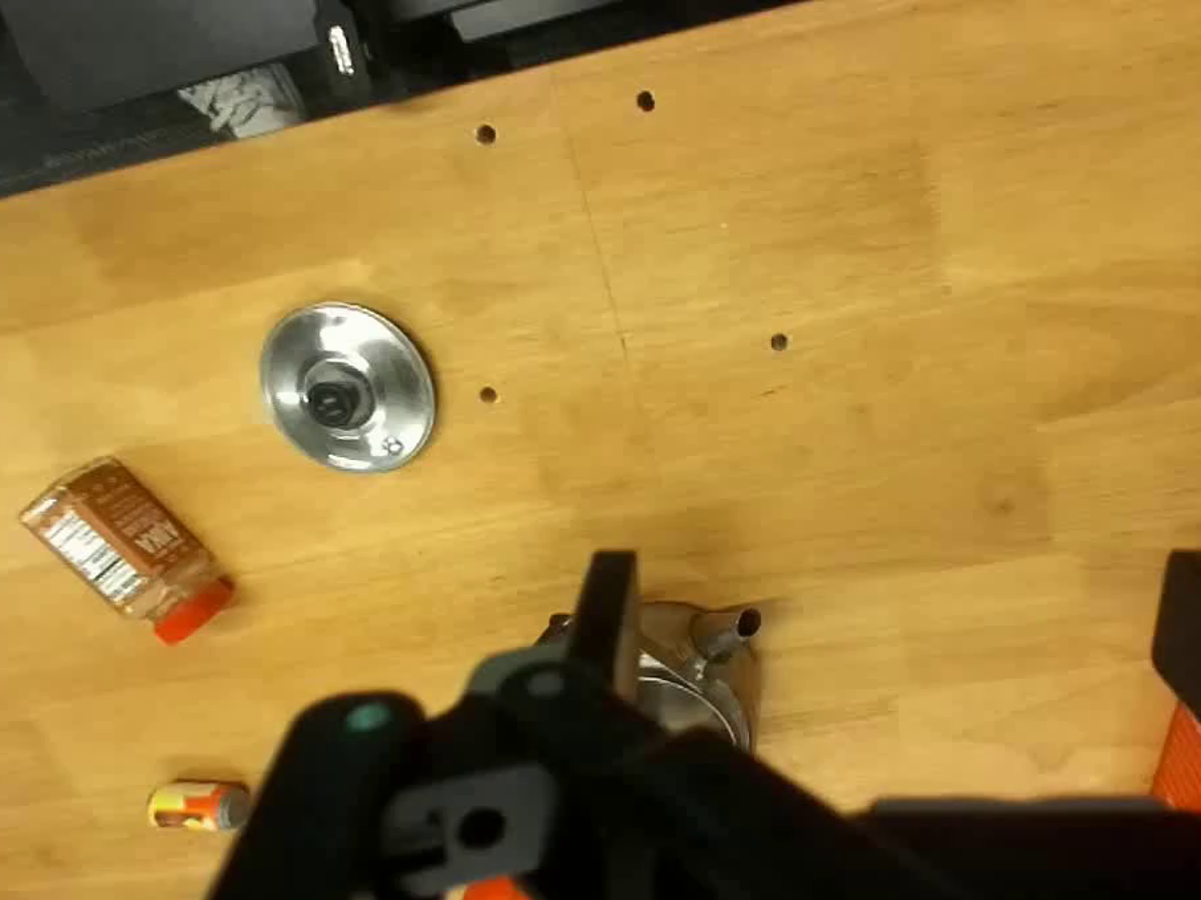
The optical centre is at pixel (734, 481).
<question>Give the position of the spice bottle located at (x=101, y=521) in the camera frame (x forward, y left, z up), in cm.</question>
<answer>(53.0, 34.4, -2.2)</answer>
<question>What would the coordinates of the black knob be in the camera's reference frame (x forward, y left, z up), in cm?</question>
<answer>(50.3, 20.7, 4.3)</answer>
